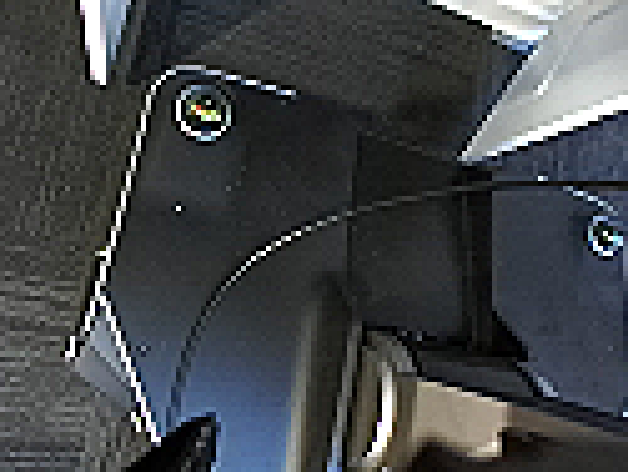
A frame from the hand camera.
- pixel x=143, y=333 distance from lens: 37.5 cm
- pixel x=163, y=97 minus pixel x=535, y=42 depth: -57.4 cm
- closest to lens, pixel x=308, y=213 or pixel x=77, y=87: Pixel x=308, y=213
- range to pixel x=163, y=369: 37.4 cm
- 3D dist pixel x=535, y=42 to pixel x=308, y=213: 81.6 cm
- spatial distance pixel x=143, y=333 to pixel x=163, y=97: 23.1 cm
